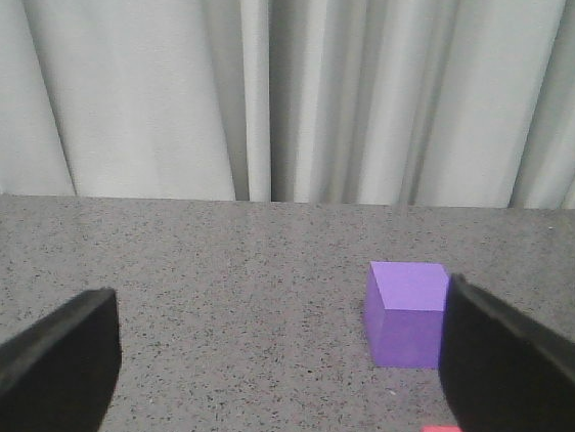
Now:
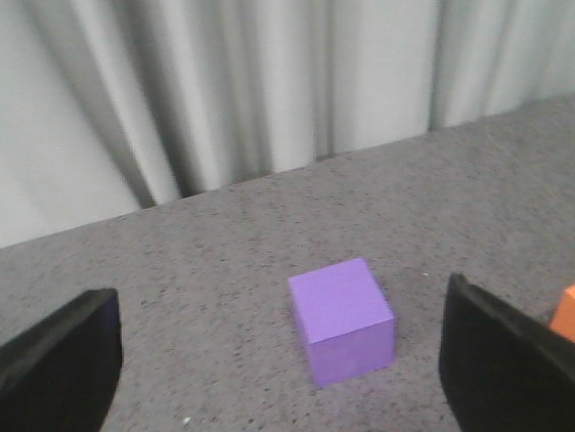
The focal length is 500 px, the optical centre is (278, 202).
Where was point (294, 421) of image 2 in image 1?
[349, 383]
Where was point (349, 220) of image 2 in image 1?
[424, 253]
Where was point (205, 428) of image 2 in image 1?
[267, 365]
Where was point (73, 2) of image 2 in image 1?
[252, 10]
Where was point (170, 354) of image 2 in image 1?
[244, 306]
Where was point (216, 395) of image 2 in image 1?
[280, 346]
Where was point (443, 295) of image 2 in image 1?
hidden
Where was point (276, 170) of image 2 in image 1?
[361, 202]
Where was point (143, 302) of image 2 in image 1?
[228, 263]
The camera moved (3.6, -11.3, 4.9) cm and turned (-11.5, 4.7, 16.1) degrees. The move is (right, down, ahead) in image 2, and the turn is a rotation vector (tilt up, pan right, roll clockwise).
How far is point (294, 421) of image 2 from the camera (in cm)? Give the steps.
Same point in image 1: (349, 383)
Lens distortion: small
Corrected for the turn = (349, 383) rotated by (11.5, -4.7, -16.1) degrees = (337, 256)
Shift in y = 256 - 421 = -165 px
Pixels from centre = 256 - 202 = 54 px
Depth = (focal length * move down - pixels from centre * move ahead) / shift = (500 * (-11.3) - 54 * 4.9) / (-165) = (-5650 - 264.6) / (-165) = -5914.6 / (-165) = 35.8 cm
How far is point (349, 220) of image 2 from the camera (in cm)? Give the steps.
Same point in image 1: (424, 253)
Lens distortion: small
Corrected for the turn = (424, 253) rotated by (11.5, -4.7, -16.1) degrees = (376, 117)
Shift in y = 117 - 220 = -103 px
Pixels from centre = 117 - 202 = -85 px
Depth = (focal length * move down - pixels from centre * move ahead) / shift = (500 * (-11.3) - (-85) * 4.9) / (-103) = (-5650 - (-416.5)) / (-103) = -5233.5 / (-103) = 50.8 cm
